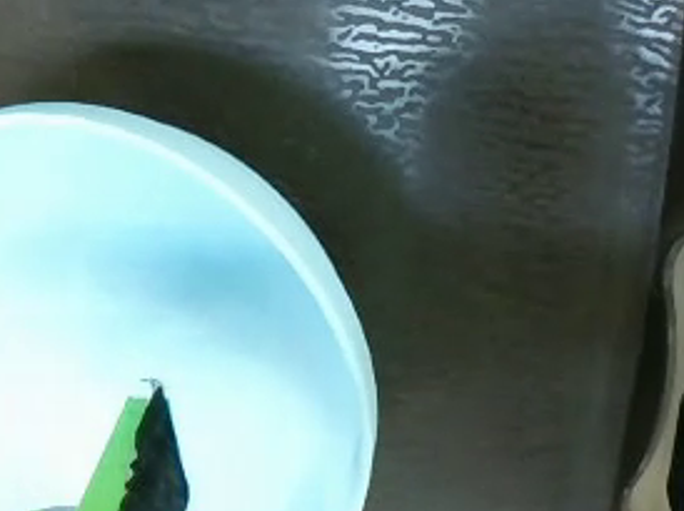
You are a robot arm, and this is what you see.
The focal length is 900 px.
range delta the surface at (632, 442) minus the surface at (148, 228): 4.5 cm
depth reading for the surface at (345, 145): 19.5 cm
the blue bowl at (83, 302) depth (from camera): 17.4 cm
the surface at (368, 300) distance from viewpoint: 20.8 cm
